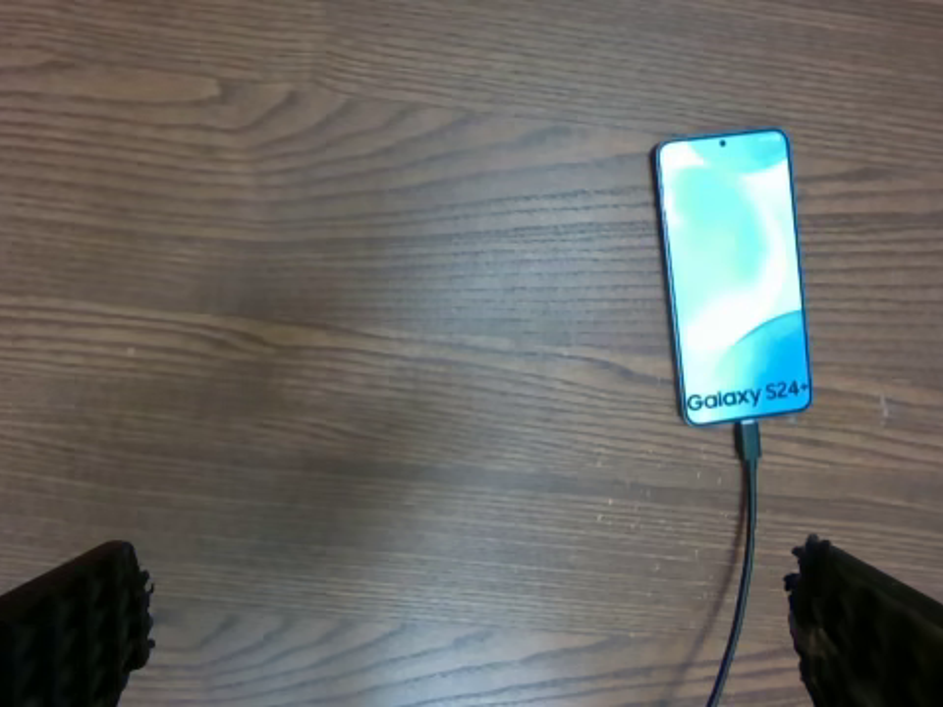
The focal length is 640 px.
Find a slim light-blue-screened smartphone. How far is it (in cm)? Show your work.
Location: (723, 173)
Endpoints: (719, 136), (749, 417)
Span in the image = sqrt((749 - 719)**2 + (417 - 136)**2) = 283 px
Actual span ~ 15.5 cm
Distance = focal length * actual span / span in the image = 640 * 15.5 / 283 = 35.1 cm
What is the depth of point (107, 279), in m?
0.332
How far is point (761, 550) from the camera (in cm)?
37.0
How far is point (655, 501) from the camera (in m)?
0.363
